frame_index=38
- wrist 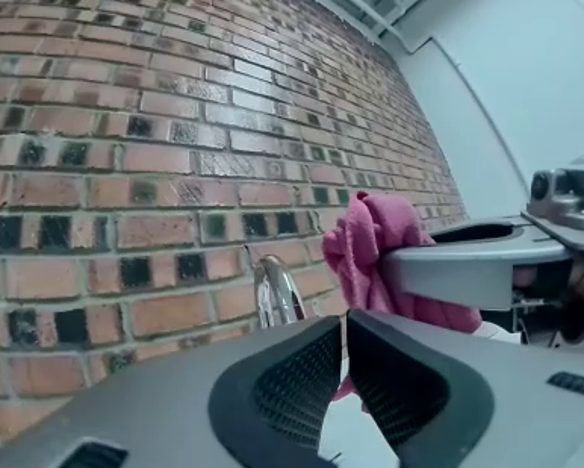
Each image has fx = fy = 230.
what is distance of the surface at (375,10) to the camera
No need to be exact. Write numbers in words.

One thousand two hundred eighty-eight millimetres.

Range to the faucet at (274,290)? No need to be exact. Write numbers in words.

Two hundred fourteen millimetres.

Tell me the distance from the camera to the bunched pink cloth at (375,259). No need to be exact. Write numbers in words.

One hundred twenty-six millimetres.

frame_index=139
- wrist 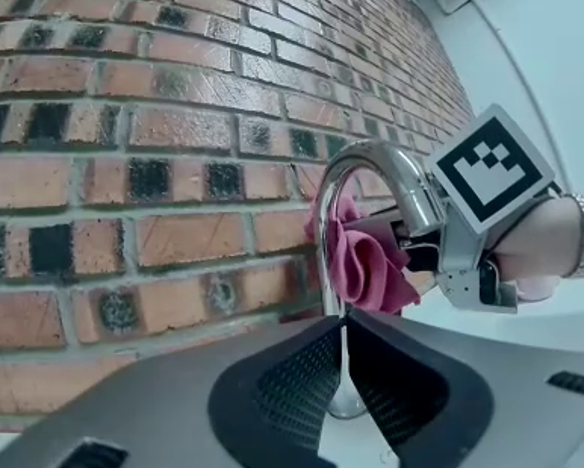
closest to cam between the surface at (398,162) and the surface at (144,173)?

The surface at (398,162).

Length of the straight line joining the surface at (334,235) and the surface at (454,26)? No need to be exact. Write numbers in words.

One thousand nine hundred ten millimetres.

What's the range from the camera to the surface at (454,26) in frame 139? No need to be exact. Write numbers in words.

Nine hundred twenty-eight millimetres.

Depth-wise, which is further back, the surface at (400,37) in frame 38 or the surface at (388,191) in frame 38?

The surface at (400,37) in frame 38.

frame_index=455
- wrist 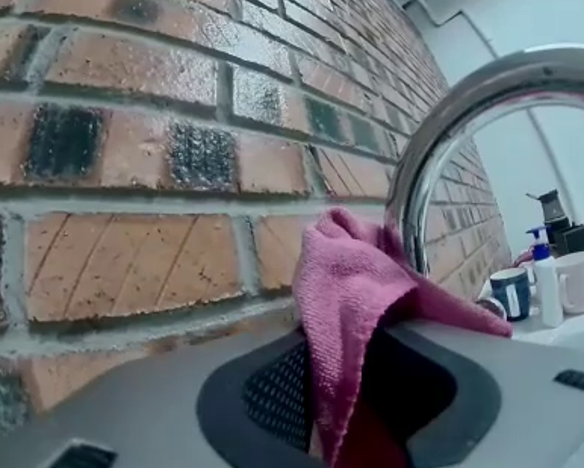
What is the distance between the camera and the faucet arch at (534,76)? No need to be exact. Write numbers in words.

Thirty-six millimetres.

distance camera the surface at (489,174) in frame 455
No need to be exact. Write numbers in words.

Nine hundred seventy-four millimetres.

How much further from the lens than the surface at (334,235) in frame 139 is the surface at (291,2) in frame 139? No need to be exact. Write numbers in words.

One hundred thirty-one millimetres.

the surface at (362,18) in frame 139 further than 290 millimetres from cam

Yes.

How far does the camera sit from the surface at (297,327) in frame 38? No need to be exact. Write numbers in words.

Ninety-seven millimetres.

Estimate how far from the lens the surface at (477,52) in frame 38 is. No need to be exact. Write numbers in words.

Eight hundred seventy-one millimetres.

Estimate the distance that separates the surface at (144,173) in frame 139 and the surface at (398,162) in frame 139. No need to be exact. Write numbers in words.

Two hundred thirty-five millimetres.

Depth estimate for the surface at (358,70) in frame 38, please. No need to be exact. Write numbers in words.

Eight hundred ninety-five millimetres.

